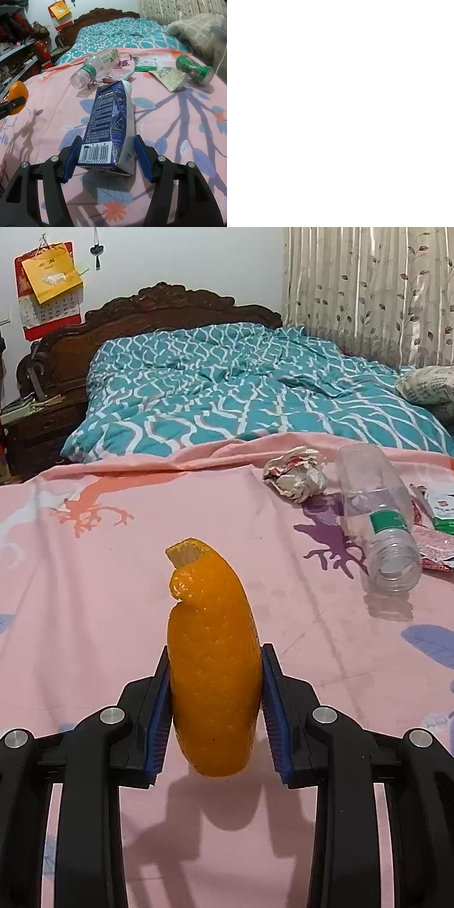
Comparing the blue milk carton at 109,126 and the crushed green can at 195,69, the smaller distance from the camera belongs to the blue milk carton.
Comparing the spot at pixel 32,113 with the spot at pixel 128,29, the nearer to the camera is the spot at pixel 32,113.
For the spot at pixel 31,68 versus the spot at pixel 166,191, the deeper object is the spot at pixel 31,68.
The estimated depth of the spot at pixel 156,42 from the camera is 49.3 centimetres.
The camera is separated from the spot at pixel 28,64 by 115.2 centimetres.
